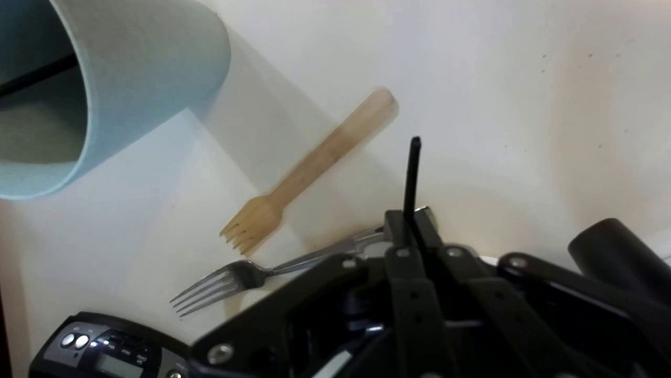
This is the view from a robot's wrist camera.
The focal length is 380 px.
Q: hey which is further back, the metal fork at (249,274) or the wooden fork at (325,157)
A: The farther one is the metal fork.
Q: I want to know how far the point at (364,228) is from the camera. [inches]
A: The camera is 10.0 in from the point at (364,228).
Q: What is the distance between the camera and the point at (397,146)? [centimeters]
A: Somewhere near 23.1 cm.
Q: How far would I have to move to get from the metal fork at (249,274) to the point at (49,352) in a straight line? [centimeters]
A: Approximately 17.7 cm.
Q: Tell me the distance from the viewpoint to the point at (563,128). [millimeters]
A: Looks like 209 mm.
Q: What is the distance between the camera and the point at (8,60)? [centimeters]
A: The camera is 15.6 cm from the point at (8,60).
